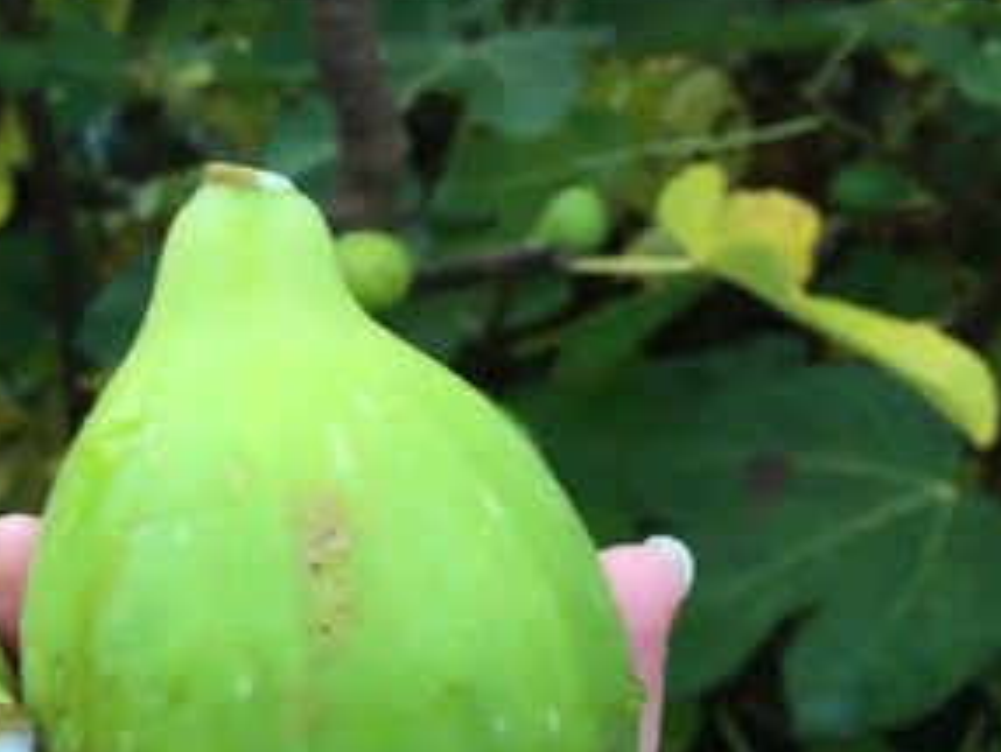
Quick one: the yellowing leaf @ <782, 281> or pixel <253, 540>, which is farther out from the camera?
Looks like the yellowing leaf @ <782, 281>.

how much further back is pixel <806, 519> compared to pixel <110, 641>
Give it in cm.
It's 28.3 centimetres farther away.

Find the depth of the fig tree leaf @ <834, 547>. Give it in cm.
It's about 71.0 centimetres away.

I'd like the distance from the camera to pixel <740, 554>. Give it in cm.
It's roughly 71.4 centimetres from the lens.

